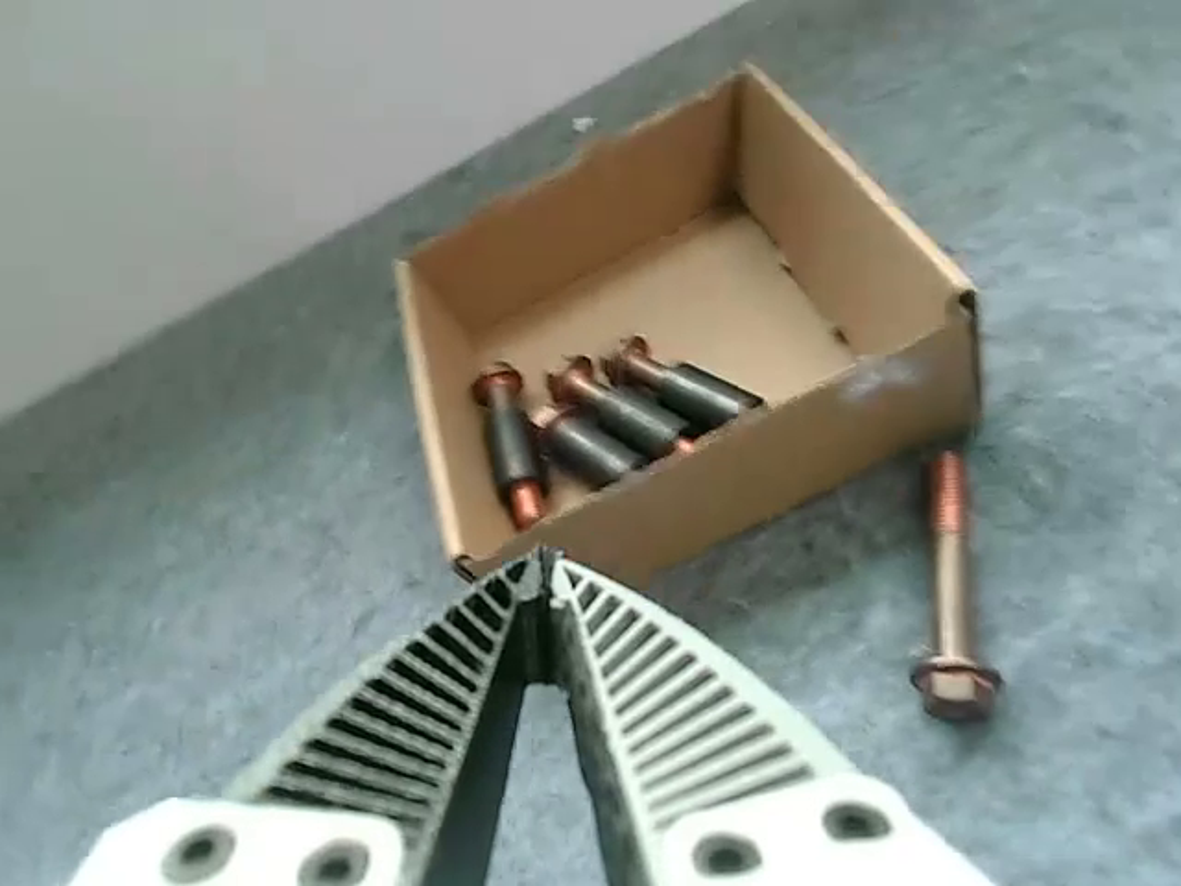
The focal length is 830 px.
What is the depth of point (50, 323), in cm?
46.1
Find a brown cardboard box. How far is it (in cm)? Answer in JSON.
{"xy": [715, 231], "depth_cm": 33.5}
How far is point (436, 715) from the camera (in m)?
0.095
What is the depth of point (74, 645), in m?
0.348
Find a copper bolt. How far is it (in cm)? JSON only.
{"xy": [956, 687], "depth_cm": 19.2}
